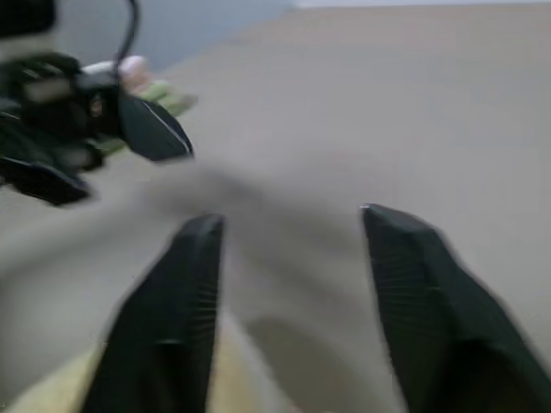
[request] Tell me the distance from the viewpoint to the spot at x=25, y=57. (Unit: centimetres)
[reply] about 18.1 cm
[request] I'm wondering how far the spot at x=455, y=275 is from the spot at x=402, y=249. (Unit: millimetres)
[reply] about 12 mm
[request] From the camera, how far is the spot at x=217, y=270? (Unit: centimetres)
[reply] about 8.8 cm
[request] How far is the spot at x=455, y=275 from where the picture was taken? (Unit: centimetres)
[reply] about 7.0 cm
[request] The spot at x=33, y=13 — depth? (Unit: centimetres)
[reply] about 17.1 cm
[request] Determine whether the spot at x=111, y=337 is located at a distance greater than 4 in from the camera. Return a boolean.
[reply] false
